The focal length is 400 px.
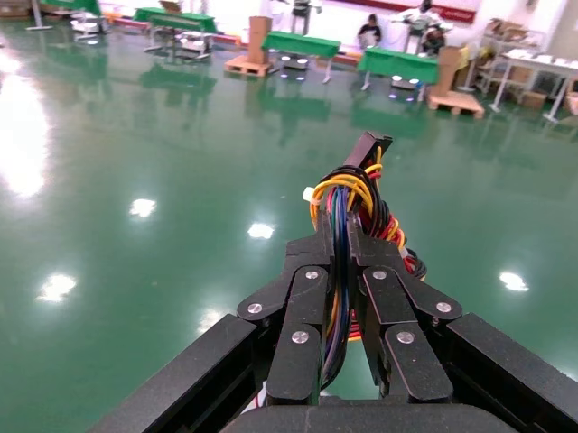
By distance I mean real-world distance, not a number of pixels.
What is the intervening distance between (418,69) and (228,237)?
4510 millimetres

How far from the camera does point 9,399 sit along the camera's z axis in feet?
4.438

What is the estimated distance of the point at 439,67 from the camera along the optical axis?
5609mm

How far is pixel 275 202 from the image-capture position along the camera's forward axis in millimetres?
2745

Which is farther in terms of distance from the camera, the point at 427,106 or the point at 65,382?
the point at 427,106

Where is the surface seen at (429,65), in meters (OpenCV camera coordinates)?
(2.004, -2.157, 5.497)

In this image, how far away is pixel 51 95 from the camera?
382.5 centimetres

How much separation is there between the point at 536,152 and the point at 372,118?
2128 mm

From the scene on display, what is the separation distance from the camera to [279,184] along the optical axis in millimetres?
2986

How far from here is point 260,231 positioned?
241.5 centimetres

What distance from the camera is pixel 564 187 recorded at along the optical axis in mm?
3932

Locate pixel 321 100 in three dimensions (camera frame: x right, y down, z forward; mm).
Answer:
(444, -1540, 5220)

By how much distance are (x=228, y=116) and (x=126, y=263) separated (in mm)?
2438

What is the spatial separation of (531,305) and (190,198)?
2204mm

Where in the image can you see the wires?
(346, 193)

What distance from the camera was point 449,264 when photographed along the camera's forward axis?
7.946ft

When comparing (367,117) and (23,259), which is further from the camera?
(367,117)

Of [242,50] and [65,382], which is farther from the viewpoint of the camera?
[242,50]
